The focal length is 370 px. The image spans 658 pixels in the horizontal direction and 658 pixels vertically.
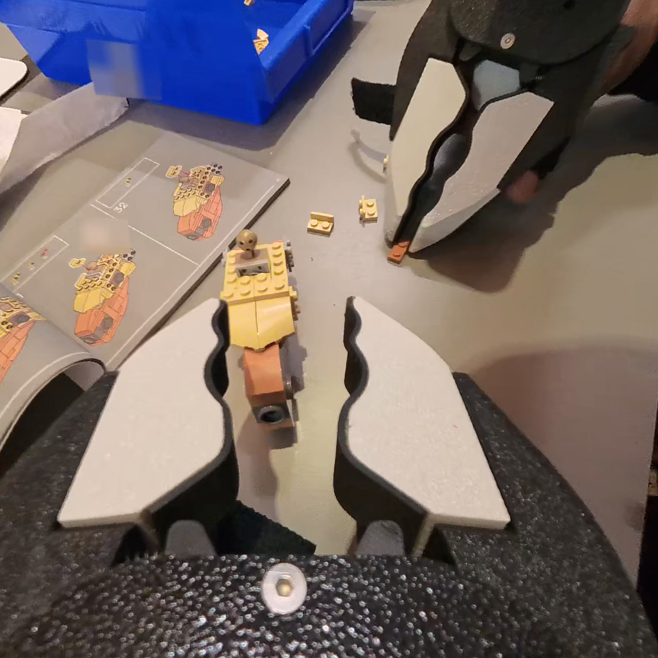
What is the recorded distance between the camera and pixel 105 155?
11.85 inches

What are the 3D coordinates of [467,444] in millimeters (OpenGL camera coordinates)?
(27, -23, -77)

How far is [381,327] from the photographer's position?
0.111m

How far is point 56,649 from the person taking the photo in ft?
0.131

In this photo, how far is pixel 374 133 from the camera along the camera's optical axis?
295 millimetres

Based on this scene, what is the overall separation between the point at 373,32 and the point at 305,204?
8.77 inches

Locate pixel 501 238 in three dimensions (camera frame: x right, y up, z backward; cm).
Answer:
(10.4, 5.5, -24.3)

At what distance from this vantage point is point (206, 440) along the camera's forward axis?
72 millimetres

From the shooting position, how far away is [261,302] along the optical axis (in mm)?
170

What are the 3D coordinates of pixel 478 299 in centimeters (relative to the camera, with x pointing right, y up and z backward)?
(8.3, 1.7, -22.4)

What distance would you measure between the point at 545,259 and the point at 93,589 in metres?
0.256

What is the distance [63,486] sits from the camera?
6.0cm

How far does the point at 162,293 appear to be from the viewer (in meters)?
0.228

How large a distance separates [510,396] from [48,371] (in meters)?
0.228

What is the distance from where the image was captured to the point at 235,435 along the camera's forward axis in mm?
189
